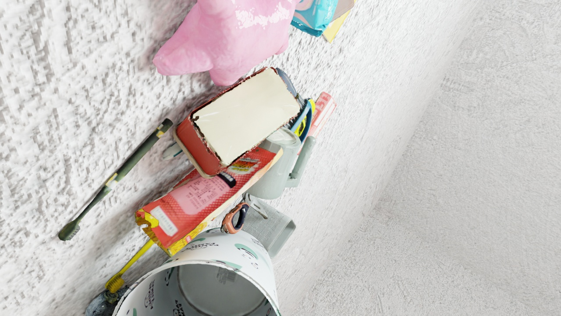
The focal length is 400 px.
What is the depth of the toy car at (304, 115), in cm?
85.9
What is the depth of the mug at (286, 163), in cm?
68.4
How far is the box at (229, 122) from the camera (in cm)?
54.8
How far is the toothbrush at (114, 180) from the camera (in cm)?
48.3
